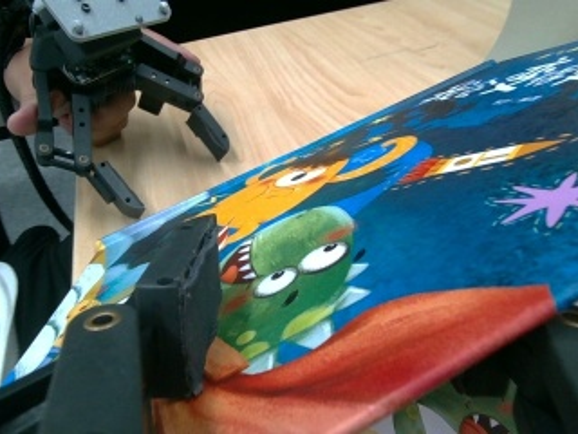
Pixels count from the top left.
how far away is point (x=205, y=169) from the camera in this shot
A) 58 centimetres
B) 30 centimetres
B

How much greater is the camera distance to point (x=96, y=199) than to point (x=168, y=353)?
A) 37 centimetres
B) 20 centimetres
B

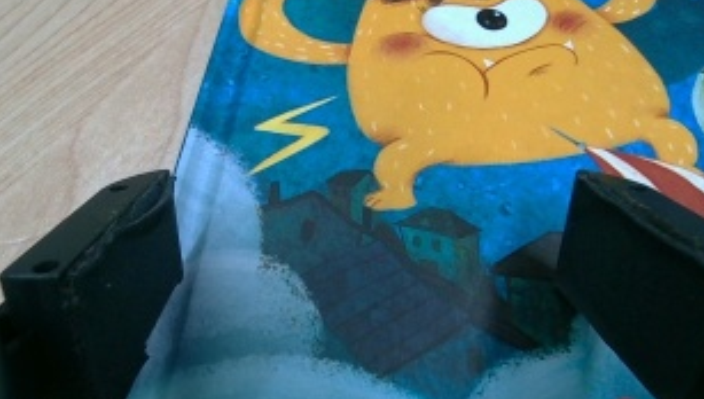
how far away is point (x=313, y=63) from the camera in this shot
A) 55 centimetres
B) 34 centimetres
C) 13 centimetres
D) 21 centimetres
C

